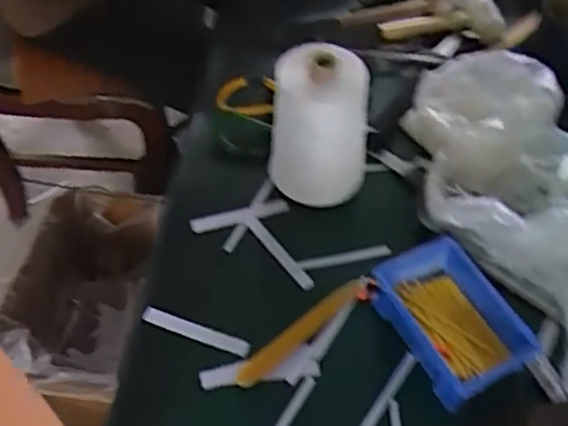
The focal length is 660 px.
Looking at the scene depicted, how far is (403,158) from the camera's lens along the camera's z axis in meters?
0.802

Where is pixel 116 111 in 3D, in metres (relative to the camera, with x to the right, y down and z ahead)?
(-0.308, -0.187, 1.221)

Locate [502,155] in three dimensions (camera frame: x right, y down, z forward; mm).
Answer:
(236, -63, 707)

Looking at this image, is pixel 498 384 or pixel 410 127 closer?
pixel 498 384

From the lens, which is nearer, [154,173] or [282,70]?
[282,70]

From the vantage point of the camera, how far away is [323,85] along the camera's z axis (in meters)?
0.642

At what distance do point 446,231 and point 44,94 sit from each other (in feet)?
2.812

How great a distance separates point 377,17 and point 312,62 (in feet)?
1.020

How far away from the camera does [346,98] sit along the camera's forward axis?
615 mm

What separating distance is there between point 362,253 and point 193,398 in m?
0.234

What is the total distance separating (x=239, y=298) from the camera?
68.4cm

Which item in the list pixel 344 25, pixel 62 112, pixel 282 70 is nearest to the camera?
pixel 282 70

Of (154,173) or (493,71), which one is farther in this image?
(154,173)

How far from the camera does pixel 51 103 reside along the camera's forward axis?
1.235 m

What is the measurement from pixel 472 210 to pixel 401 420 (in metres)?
0.211

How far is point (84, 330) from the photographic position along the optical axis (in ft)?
3.597

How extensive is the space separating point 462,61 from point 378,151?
0.151 m

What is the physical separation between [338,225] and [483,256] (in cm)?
16.4

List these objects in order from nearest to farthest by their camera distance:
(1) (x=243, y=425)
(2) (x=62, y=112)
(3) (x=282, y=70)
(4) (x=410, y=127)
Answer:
(1) (x=243, y=425) < (3) (x=282, y=70) < (4) (x=410, y=127) < (2) (x=62, y=112)

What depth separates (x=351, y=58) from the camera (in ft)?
2.093

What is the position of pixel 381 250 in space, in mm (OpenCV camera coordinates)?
(106, 40, 717)

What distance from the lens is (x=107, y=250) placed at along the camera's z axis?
1146 millimetres

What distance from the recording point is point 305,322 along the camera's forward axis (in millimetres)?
664
